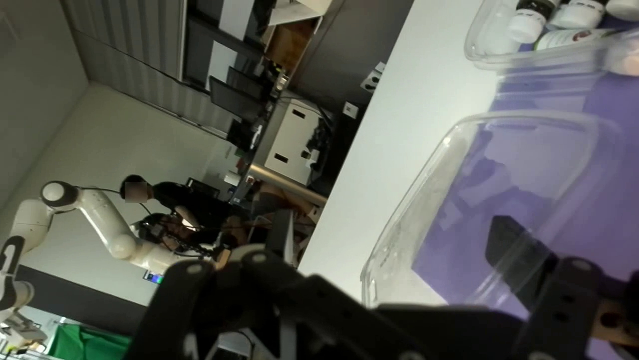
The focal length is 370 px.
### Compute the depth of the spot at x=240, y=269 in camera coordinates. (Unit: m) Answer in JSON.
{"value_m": 0.11}

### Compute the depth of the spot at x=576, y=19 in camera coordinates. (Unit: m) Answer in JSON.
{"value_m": 0.21}

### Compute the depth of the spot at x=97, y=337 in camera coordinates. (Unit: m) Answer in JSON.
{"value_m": 3.40}

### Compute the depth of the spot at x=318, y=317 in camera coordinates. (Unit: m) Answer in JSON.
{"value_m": 0.08}

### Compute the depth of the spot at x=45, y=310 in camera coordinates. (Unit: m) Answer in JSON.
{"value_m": 3.52}

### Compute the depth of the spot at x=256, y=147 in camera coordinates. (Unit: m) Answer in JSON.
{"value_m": 1.95}

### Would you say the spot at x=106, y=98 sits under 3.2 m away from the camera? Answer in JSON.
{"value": false}

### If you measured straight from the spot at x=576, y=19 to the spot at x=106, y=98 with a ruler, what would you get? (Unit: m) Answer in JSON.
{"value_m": 4.73}

